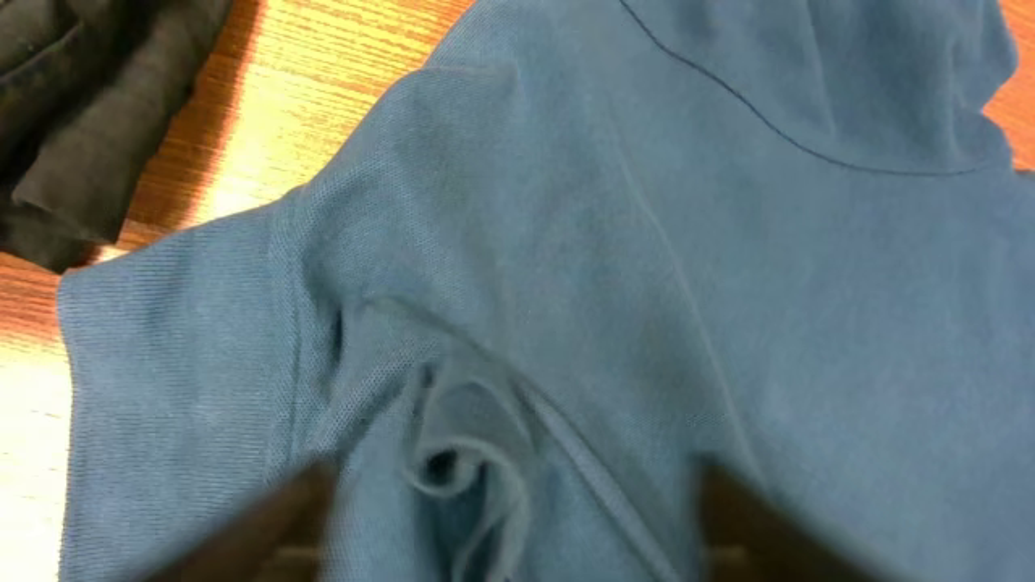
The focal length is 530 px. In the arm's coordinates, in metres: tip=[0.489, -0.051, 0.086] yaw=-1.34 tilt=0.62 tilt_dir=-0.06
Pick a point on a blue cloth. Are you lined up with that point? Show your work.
Blue cloth: at (649, 251)
Going straight down, the gripper lands at: (464, 425)
Gap right in the picture ≈ 0.075 m
Gap up in the picture ≈ 0.067 m
Picture right, in the arm's axes = (cos(yaw), sin(yaw)) = (cos(-1.34), sin(-1.34)) = (0.229, -0.973)
Picture up, in the arm's axes = (-sin(yaw), cos(yaw)) = (0.973, 0.229)
Move = gap right * picture right + gap up * picture up = 0.075 * (0.229, -0.973) + 0.067 * (0.973, 0.229) = (0.082, -0.058) m
Goal = tip + move = (0.489, -0.051) + (0.082, -0.058) = (0.571, -0.109) m
Length of the move = sqrt(0.082^2 + (-0.058)^2) = 0.100 m
Lined up (within 0.02 m)? 0.100 >= 0.02, so no
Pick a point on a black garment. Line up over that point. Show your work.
Black garment: at (102, 57)
Going straight down, the gripper lands at: (464, 425)
Gap right in the picture ≈ -0.111 m
Gap up in the picture ≈ 0.107 m
Picture right, in the arm's axes = (cos(yaw), sin(yaw)) = (cos(-1.34), sin(-1.34)) = (0.229, -0.973)
Picture up, in the arm's axes = (-sin(yaw), cos(yaw)) = (0.973, 0.229)
Move = gap right * picture right + gap up * picture up = -0.111 * (0.229, -0.973) + 0.107 * (0.973, 0.229) = (0.079, 0.133) m
Goal = tip + move = (0.489, -0.051) + (0.079, 0.133) = (0.568, 0.082) m
Length of the move = sqrt(0.079^2 + 0.133^2) = 0.155 m
Lined up to begin with (within 0.02 m)? 0.155 >= 0.02, so no
